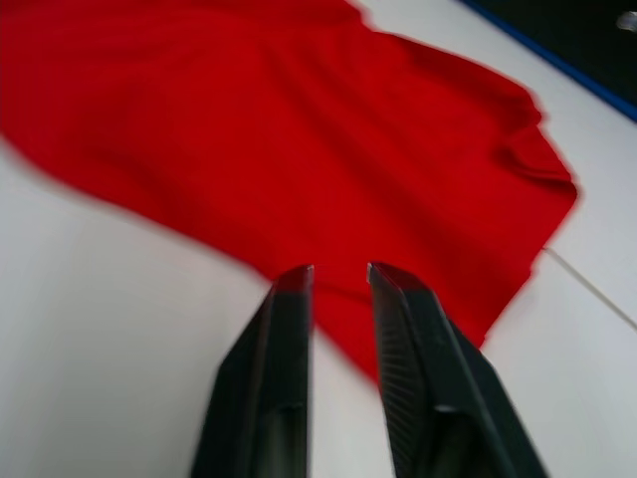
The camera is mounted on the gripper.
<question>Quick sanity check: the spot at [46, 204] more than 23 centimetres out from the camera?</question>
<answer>Nope</answer>
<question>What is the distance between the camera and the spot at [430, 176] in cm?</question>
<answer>24.7 centimetres</answer>
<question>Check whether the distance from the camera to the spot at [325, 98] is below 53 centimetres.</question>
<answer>Yep</answer>
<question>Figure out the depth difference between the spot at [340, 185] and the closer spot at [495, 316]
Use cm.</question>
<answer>3.2 centimetres</answer>
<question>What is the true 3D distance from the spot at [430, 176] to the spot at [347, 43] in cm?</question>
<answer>13.4 centimetres</answer>
